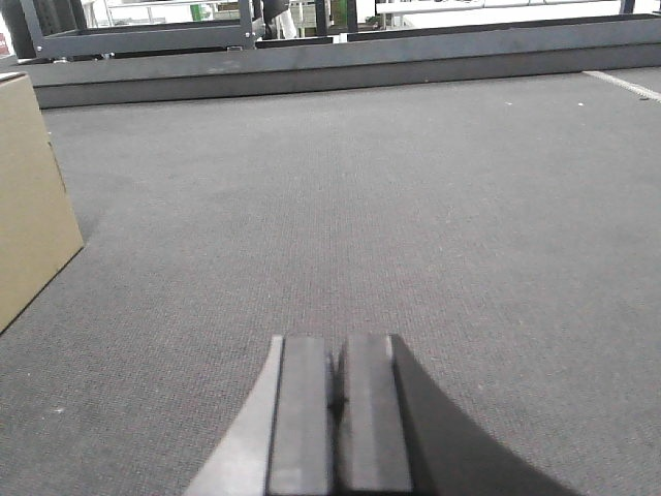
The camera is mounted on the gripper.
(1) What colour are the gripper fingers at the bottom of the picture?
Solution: The gripper fingers are dark grey.
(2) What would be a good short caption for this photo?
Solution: Gripper's view over a dark work surface
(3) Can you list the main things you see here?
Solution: Gripper fingers, a box, a dark belt-like surface, a metal frame
(4) So how far away from us is the surface at [471, 63] in this picture (centimeters)?
Solution: 90.7 centimeters
